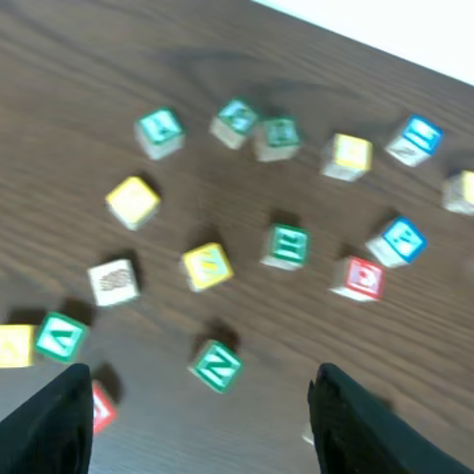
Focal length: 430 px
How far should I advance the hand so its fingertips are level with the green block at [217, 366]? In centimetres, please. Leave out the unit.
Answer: 18.2
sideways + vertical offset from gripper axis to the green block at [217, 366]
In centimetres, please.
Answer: right 1.5, then down 16.2
